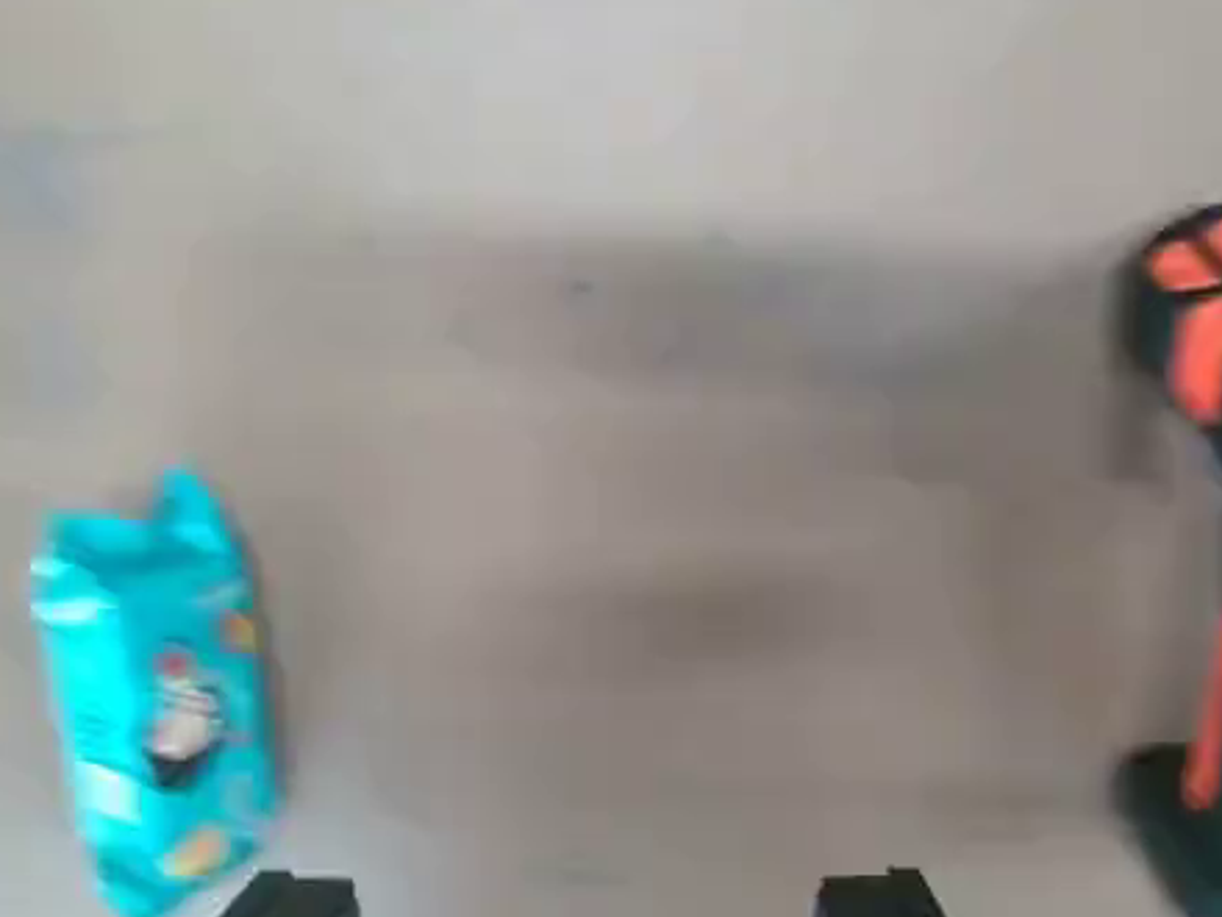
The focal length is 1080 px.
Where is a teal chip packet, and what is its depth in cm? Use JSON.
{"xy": [143, 604], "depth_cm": 28.7}
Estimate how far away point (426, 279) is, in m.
0.29
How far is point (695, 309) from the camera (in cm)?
29.8
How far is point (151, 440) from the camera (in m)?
0.31
